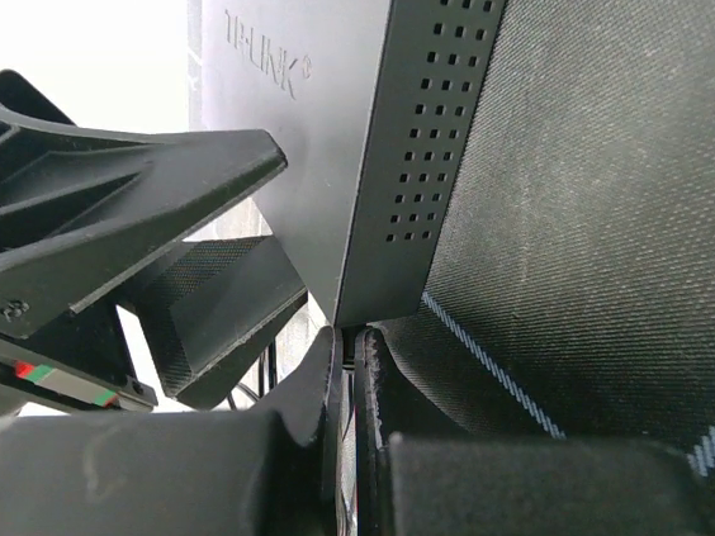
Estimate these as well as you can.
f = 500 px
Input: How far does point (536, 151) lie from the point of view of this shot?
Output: From the lens, point (536, 151) is about 9.2 centimeters away.
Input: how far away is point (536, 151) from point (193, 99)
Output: From point (193, 99) to point (536, 151) it is 36.4 centimeters.
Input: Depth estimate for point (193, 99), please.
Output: From the viewpoint of this photo, point (193, 99) is 39.6 centimeters away.
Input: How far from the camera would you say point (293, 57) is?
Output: The range from the camera to point (293, 57) is 12.7 centimeters.
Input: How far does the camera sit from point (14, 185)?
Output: Point (14, 185) sits 14.5 centimeters from the camera.
